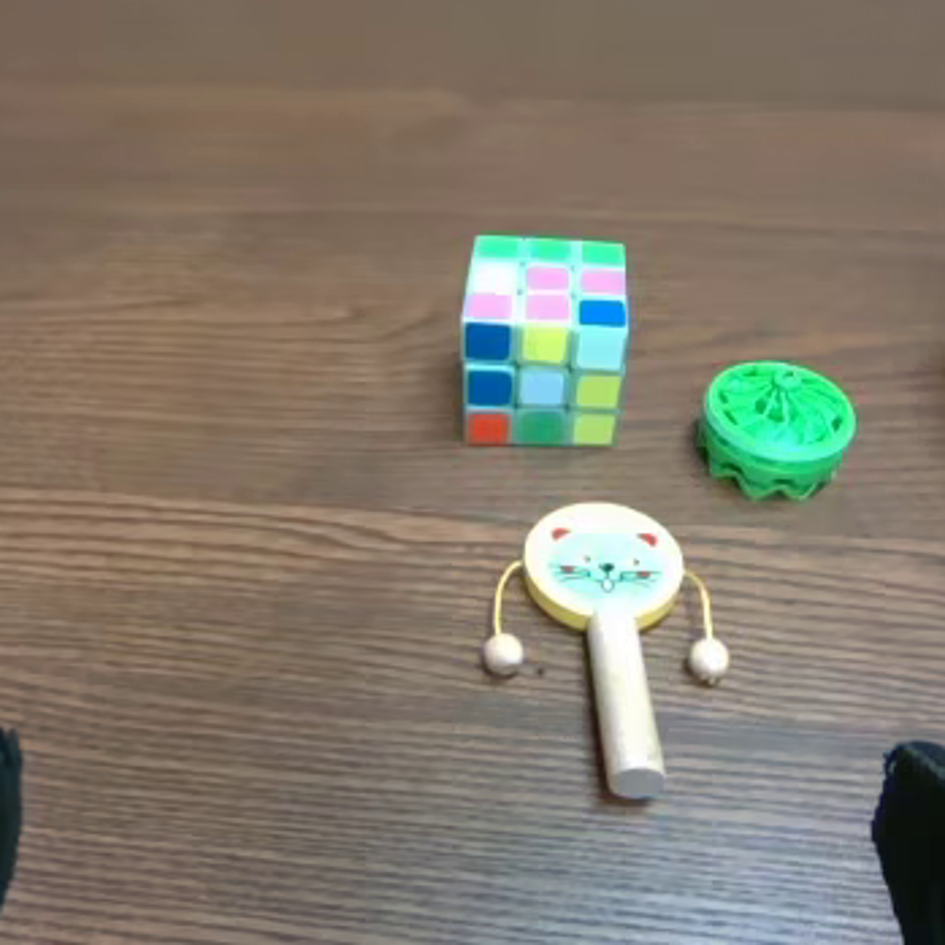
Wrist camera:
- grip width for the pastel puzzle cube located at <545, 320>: 57 mm
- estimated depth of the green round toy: 311 mm
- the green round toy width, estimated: 50 mm
